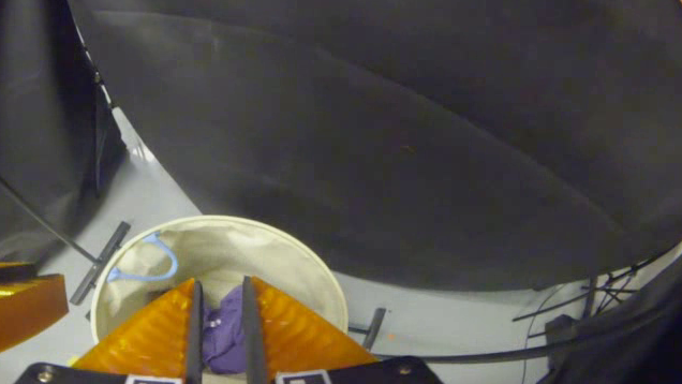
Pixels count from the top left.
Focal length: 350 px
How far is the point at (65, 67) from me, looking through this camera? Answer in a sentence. The point at (65, 67) has a depth from the camera of 47.8 cm.
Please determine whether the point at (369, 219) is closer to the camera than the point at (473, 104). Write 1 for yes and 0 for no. 0
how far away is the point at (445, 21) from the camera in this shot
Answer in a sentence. From the lens, the point at (445, 21) is about 34.4 cm away.
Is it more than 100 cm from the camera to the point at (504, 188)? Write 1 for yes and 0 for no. 0
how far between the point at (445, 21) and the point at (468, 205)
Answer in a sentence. Going straight from the point at (445, 21) to the point at (468, 205) covers 35.8 cm.
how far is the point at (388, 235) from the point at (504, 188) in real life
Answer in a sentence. The distance separating the point at (504, 188) and the point at (388, 235) is roughly 29.6 cm.
